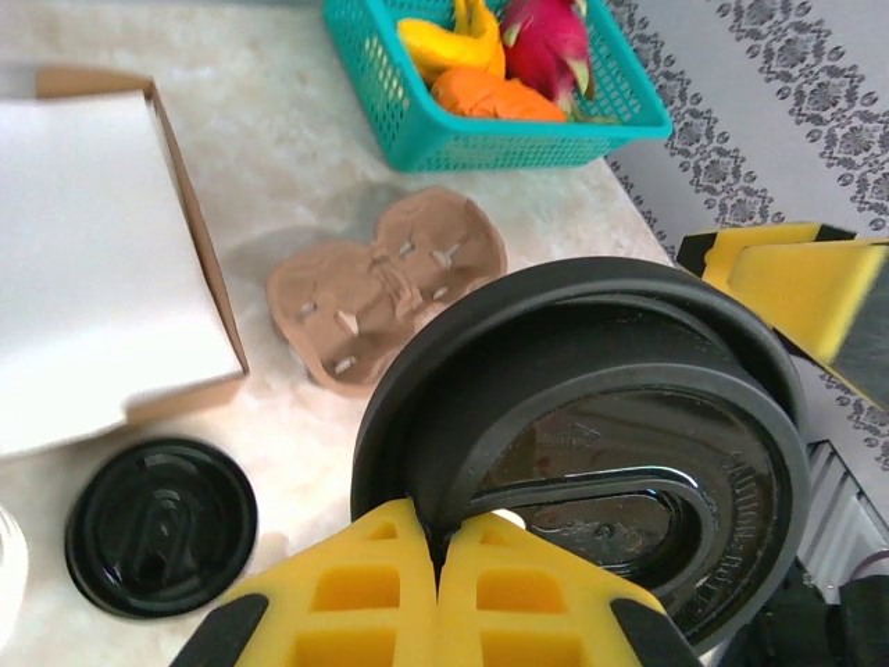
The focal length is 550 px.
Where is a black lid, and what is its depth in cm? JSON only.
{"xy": [161, 524], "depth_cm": 28.3}
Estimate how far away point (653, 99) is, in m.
0.600
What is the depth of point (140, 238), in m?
0.316
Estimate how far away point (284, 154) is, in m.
0.447
